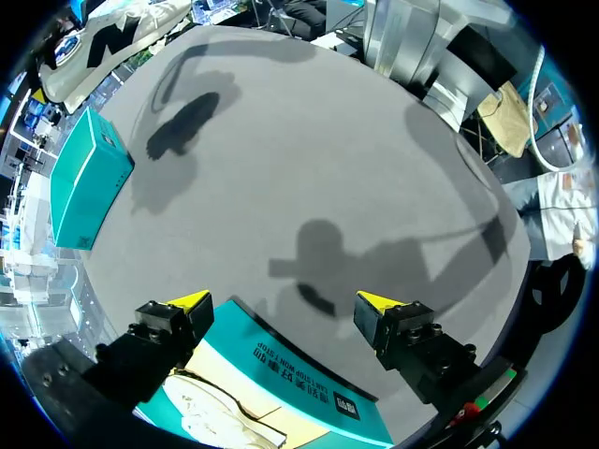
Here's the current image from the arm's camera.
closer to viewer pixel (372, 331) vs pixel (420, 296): pixel (372, 331)
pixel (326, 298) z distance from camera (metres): 0.302
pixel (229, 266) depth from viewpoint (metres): 0.318
